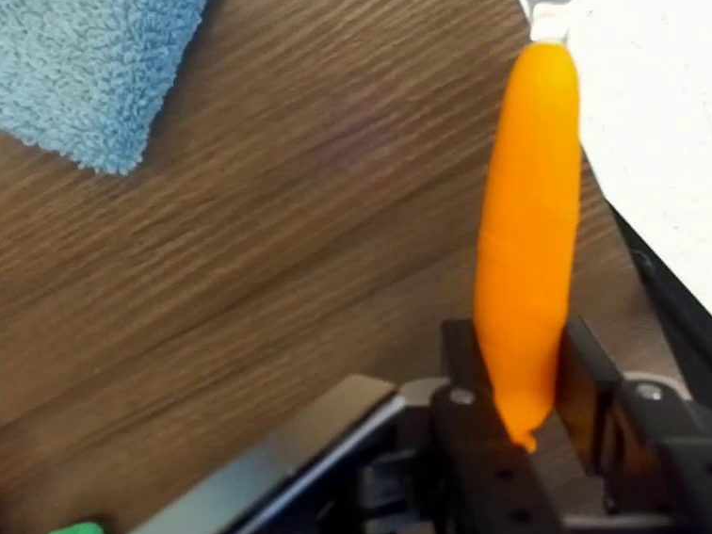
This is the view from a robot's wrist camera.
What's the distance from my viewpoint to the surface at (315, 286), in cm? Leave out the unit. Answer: 23.4
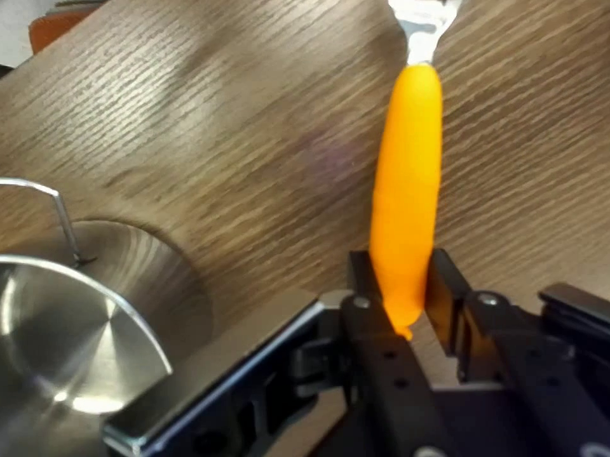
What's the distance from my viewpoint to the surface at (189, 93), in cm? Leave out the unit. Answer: 18.4
